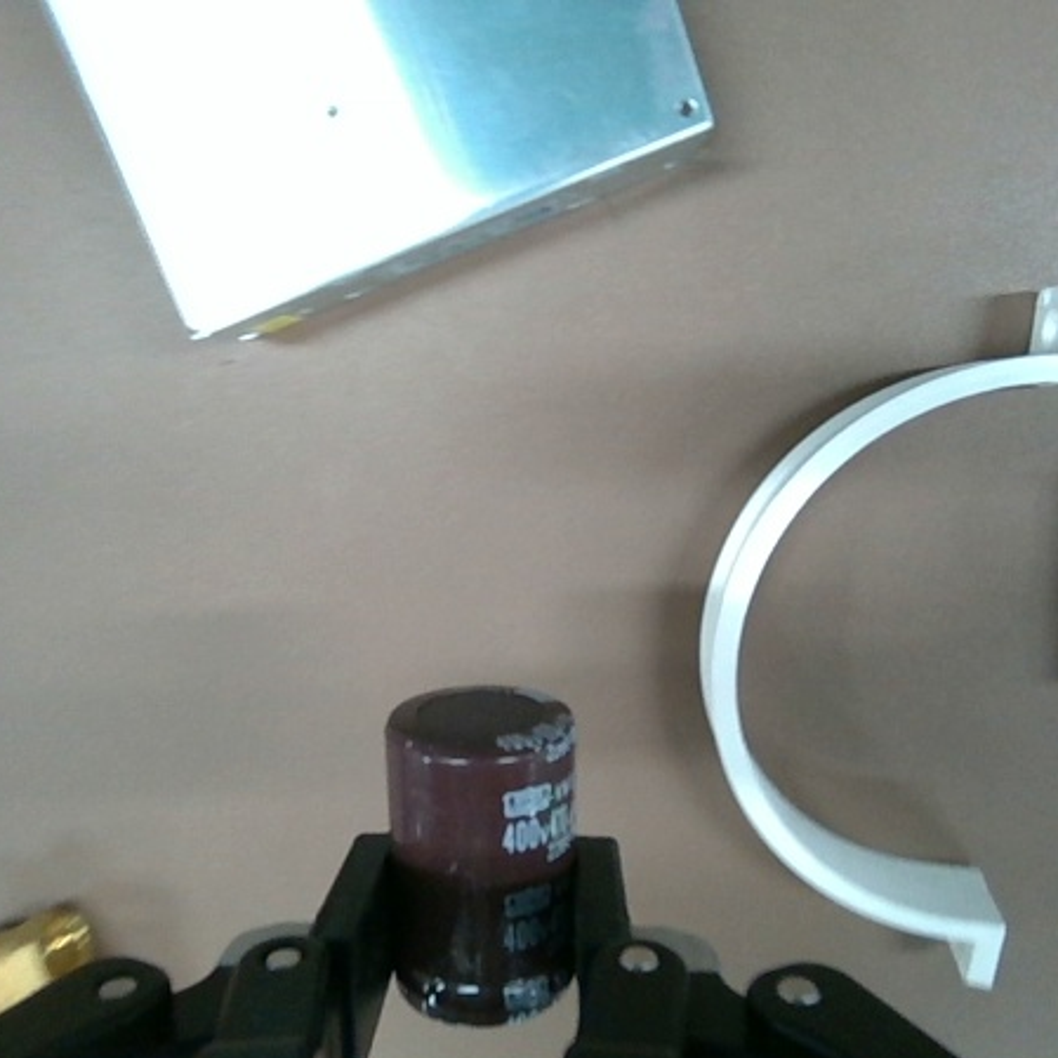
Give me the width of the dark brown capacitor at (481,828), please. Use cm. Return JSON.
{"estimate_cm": 2.8}

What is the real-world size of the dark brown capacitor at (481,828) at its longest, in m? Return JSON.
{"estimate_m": 0.053}

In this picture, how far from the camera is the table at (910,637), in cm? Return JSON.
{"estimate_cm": 26.7}

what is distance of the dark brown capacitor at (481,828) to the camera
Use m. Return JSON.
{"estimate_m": 0.136}

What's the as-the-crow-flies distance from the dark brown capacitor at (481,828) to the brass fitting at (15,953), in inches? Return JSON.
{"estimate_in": 9.0}

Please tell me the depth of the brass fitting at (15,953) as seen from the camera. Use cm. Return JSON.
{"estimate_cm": 28.3}

